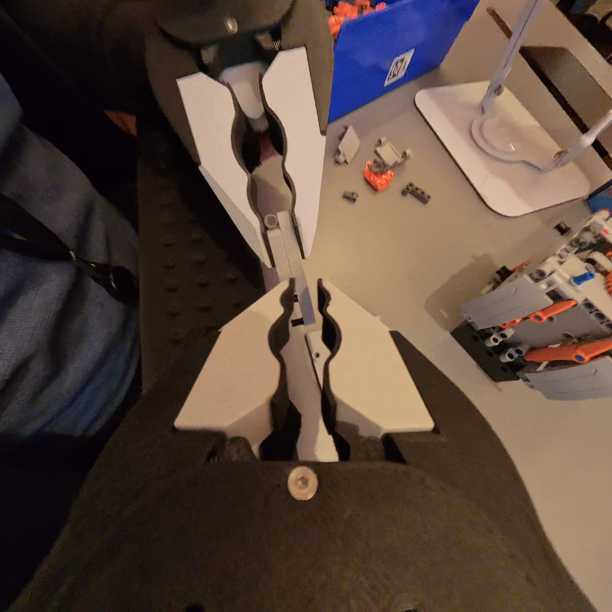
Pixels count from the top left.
**Question:** What's the z-distance of the point at x=13, y=149 from the camera? Don't use digits.
**Answer:** Seventeen centimetres

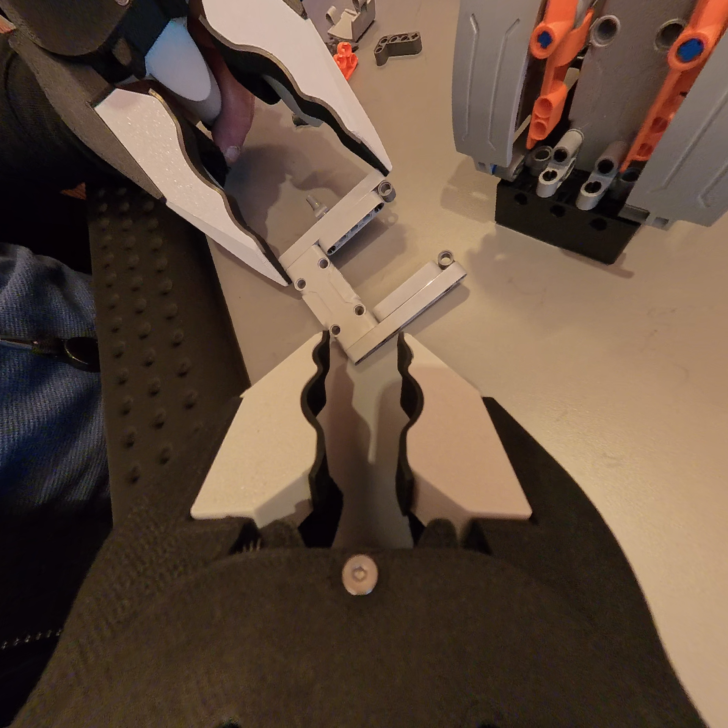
**Question:** What's the z-distance of the point at x=560, y=435 from the camera? Don't use digits.
**Answer:** Twelve centimetres

